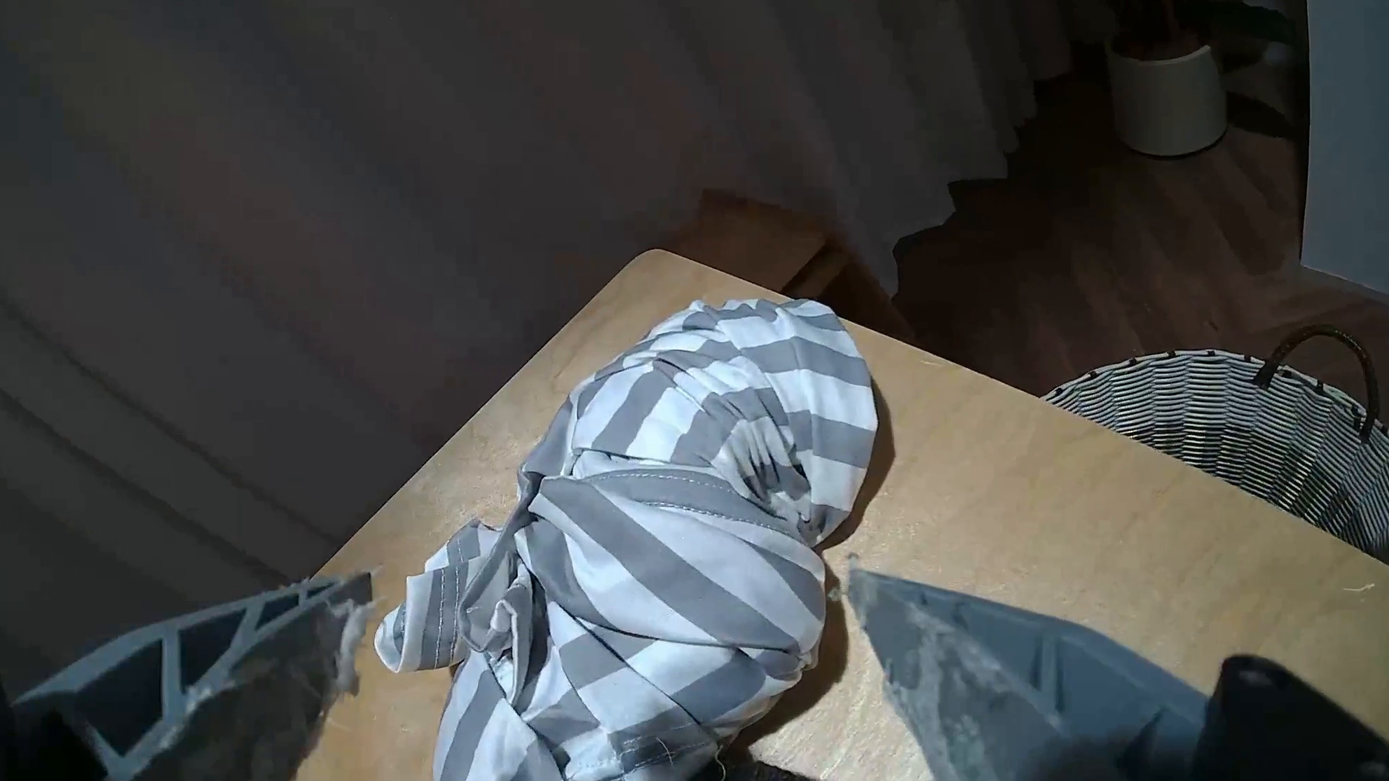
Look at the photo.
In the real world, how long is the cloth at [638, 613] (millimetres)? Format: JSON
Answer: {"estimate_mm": 218}
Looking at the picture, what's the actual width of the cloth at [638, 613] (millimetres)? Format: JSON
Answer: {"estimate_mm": 126}
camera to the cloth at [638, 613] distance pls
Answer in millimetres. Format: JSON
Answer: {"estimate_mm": 207}
